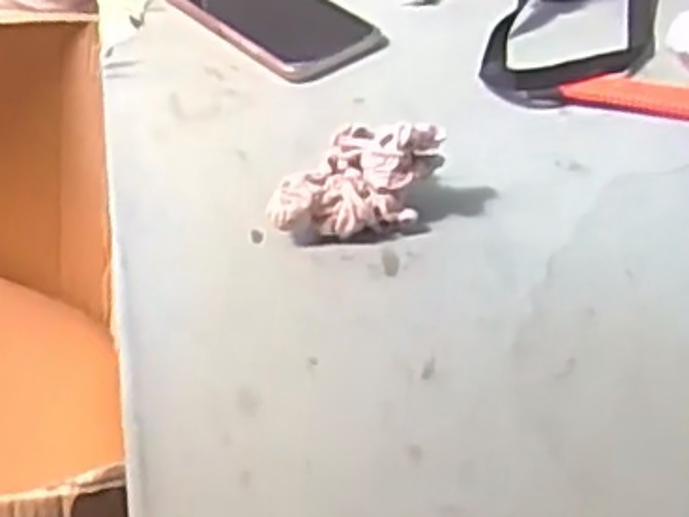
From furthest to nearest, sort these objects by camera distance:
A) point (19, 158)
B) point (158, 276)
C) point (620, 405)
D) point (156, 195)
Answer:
point (19, 158) > point (156, 195) > point (158, 276) > point (620, 405)

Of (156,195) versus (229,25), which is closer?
(156,195)

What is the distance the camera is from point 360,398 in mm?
515

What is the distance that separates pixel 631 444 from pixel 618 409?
0.066 feet

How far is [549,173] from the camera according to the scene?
2.082 feet

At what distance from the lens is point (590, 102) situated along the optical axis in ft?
2.25

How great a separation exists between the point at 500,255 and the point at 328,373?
0.12m

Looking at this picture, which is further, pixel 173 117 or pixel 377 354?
pixel 173 117

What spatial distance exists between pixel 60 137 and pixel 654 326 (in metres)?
0.65

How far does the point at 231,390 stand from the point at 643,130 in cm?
31.2

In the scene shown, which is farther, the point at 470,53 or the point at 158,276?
the point at 470,53

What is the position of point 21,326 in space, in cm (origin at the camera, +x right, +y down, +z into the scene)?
(-33.7, 7.2, 112.5)

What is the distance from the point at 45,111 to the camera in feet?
3.23

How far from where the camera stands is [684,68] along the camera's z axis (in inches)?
26.24

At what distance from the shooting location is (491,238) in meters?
0.60

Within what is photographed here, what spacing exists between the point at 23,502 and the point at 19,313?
58.3cm

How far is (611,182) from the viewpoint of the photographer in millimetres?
630

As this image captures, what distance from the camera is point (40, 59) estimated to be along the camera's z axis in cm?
93.5

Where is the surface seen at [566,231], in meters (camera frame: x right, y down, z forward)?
(0.117, -0.015, 0.596)

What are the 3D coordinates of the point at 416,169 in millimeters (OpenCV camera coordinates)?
(38, -48, 591)

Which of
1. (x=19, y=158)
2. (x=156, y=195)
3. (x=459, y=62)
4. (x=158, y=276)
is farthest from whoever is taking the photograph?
(x=19, y=158)

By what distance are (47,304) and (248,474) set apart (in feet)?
2.32

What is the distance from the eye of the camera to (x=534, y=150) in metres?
0.65
